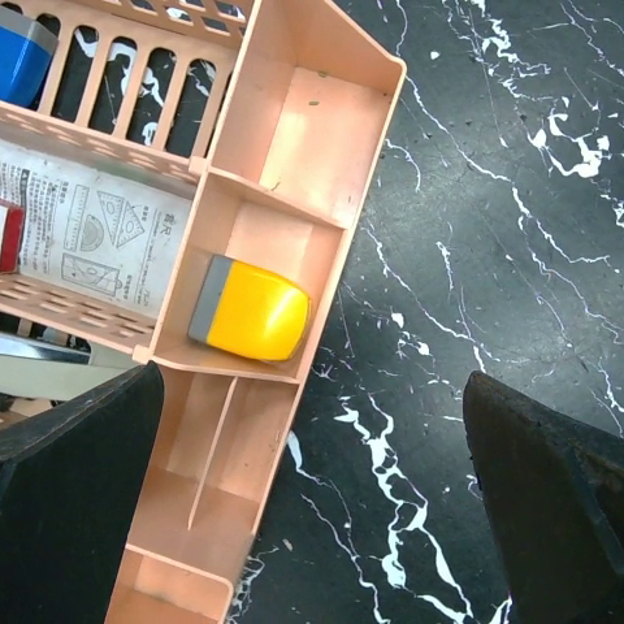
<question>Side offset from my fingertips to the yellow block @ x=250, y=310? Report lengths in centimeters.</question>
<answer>3.0 cm to the left</answer>
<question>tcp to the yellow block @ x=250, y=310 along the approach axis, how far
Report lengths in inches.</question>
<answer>3.0 in</answer>
